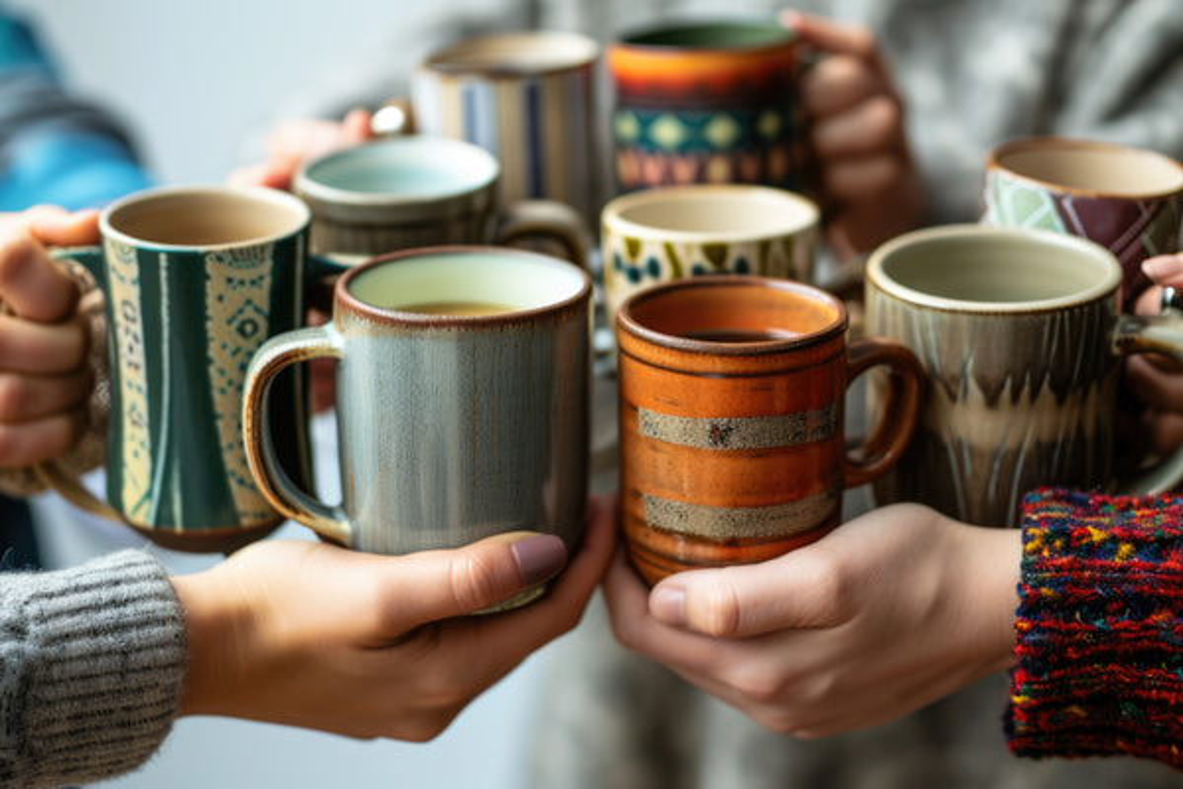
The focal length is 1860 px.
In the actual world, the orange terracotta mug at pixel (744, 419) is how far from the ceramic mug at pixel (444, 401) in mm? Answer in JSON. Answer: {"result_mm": 98}
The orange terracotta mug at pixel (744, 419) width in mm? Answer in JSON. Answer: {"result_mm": 94}
